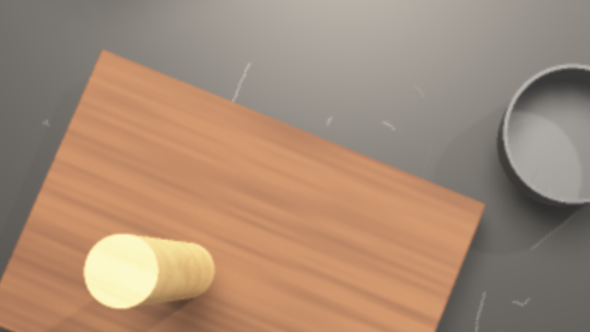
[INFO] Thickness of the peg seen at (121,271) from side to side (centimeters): 1.6 centimetres
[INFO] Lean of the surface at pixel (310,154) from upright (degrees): 90°
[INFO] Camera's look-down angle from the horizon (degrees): 81°
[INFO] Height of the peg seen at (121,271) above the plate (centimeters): 6.1 centimetres
